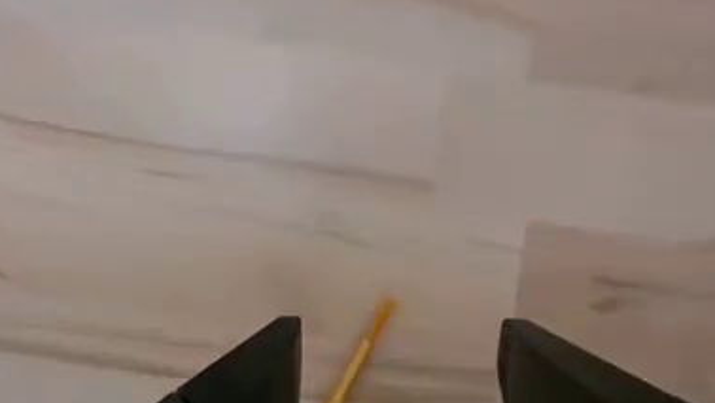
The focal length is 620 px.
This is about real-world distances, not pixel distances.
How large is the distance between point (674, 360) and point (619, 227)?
0.04 meters

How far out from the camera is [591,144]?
196 mm

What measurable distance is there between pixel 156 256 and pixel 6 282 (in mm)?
48

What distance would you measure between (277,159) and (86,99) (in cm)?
6.3

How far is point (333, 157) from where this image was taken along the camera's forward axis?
0.19 metres

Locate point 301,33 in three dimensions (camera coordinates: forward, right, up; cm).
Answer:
(19.5, -1.8, 5.2)

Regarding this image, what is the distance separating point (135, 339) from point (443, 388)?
9.8 cm

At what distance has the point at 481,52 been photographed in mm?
196

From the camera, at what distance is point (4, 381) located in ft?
0.61

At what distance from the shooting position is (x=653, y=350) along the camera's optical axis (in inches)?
7.56

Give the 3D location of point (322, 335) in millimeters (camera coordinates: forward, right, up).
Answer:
(190, -11, -42)

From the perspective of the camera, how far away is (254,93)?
0.19m

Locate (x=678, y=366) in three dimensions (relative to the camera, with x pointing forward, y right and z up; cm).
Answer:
(19.2, 10.1, -5.2)

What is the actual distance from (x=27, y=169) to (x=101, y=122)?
27mm

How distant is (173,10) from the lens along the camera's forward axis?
194mm

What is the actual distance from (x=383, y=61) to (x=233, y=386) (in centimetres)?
14.0

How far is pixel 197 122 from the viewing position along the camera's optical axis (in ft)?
0.63

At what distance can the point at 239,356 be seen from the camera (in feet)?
0.28
